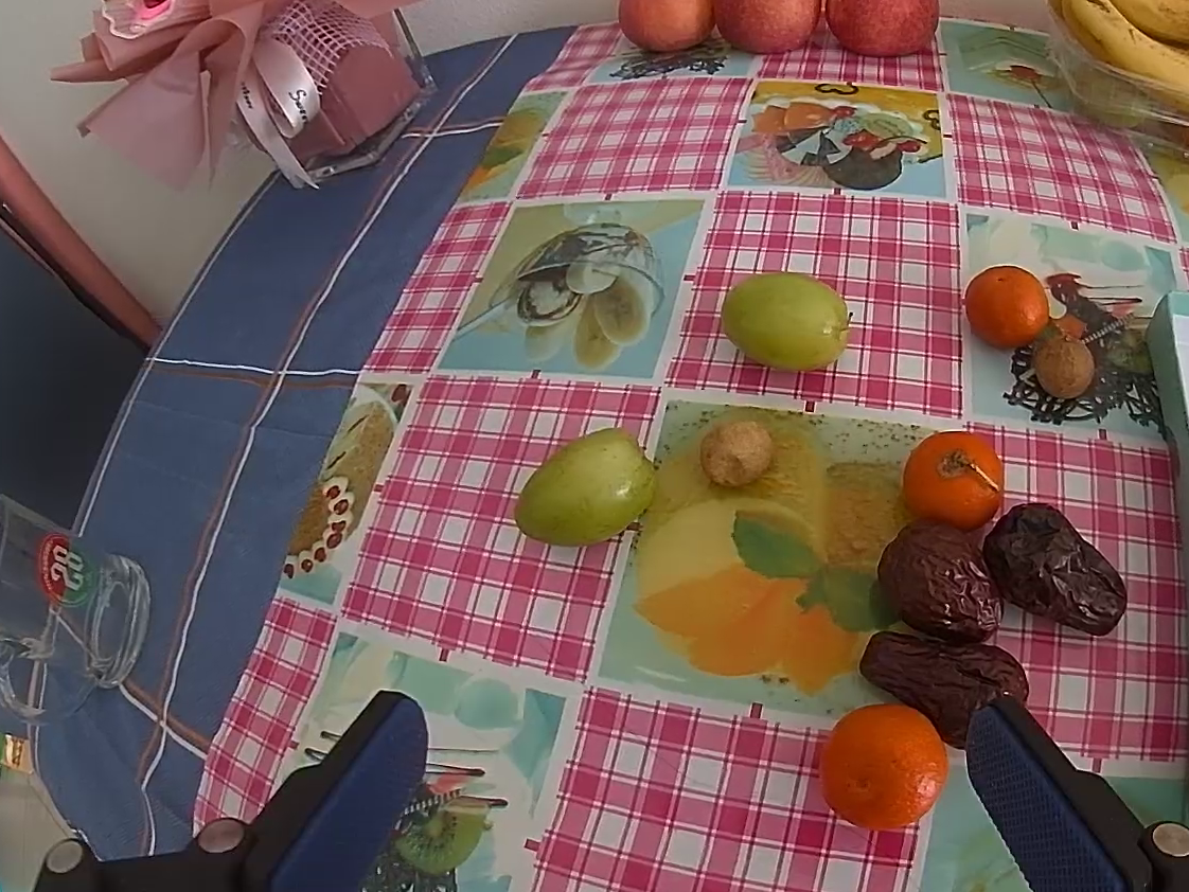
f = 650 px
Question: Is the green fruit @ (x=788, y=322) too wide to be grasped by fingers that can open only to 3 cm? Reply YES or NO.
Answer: YES

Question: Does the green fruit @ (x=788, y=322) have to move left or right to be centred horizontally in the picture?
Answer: left

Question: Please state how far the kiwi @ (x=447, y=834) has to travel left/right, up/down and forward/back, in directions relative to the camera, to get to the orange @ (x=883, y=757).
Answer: right by 14 cm; up by 5 cm; back by 4 cm

